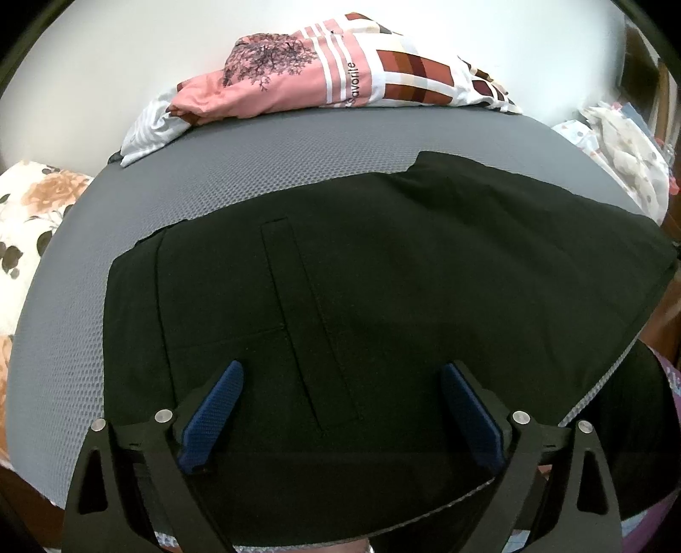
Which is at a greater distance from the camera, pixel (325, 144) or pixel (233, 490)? pixel (325, 144)
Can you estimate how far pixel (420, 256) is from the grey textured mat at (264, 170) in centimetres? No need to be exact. 19
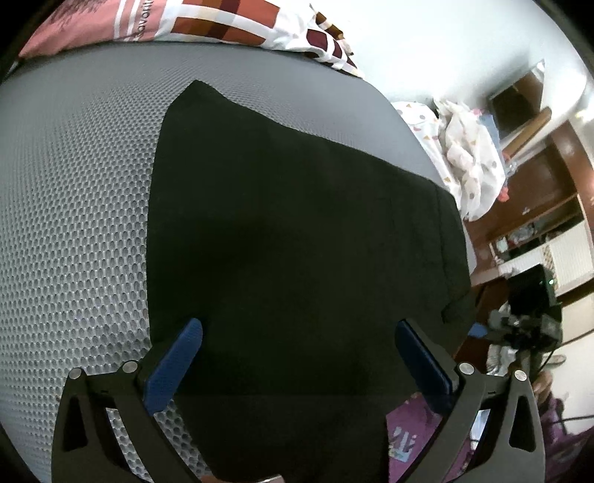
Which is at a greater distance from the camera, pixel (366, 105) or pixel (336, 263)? pixel (366, 105)
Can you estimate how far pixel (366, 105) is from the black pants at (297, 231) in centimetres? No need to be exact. 42
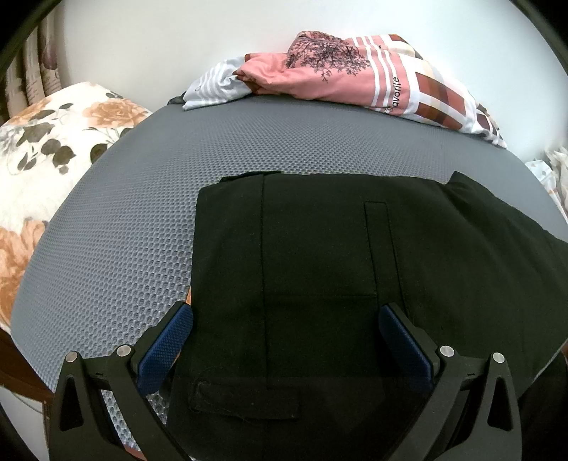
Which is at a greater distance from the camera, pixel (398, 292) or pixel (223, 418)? pixel (398, 292)
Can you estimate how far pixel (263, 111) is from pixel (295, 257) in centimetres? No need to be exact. 32
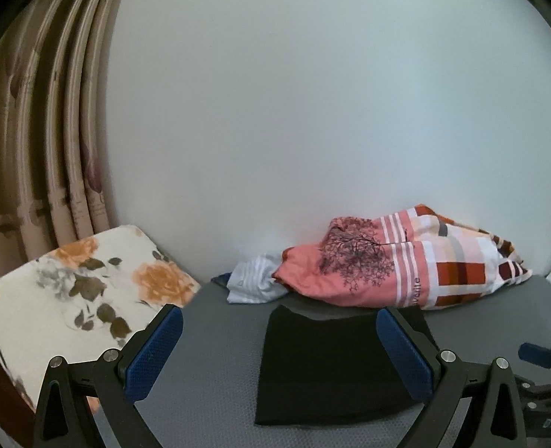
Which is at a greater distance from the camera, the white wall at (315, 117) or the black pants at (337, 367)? white wall
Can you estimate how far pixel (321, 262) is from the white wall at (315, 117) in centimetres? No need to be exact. 37
